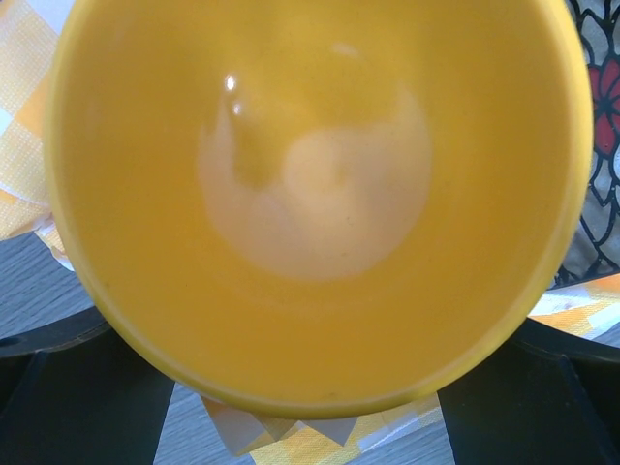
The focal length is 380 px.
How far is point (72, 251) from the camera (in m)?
0.07
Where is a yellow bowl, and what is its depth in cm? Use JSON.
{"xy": [320, 194], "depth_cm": 11.8}
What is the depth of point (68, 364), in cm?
7.2
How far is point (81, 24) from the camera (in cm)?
7.8
